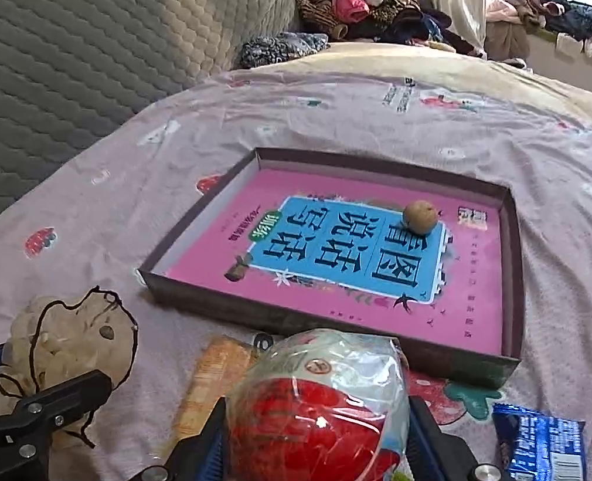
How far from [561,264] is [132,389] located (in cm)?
38.8

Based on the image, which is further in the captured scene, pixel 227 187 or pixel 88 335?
pixel 227 187

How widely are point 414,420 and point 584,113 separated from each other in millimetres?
1131

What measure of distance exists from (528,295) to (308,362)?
0.257 meters

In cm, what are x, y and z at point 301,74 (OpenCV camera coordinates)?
(0.7, -41.0, 81.6)

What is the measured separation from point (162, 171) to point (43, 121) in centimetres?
39.0

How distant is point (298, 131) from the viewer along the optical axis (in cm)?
52.3

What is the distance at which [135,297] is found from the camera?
0.305 m

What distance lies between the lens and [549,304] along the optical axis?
0.248 metres

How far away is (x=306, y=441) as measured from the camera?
0.076 metres

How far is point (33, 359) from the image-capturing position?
13.8cm

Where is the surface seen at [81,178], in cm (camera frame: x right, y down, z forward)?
(-35.0, -11.7, 51.3)

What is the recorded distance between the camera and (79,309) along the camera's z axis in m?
0.173

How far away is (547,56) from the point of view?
185.8 cm

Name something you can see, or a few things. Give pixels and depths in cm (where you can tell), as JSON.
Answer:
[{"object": "pouch", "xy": [74, 336], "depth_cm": 15.7}, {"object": "blue packet", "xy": [540, 444], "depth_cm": 14.5}, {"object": "orange snack packet", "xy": [209, 389], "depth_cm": 19.9}, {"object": "dark shallow box", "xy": [326, 321]}, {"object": "walnut", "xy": [421, 216], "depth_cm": 31.6}]

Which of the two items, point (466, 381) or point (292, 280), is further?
point (292, 280)

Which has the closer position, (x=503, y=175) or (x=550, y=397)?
(x=550, y=397)

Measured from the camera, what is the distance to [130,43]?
2.497 feet
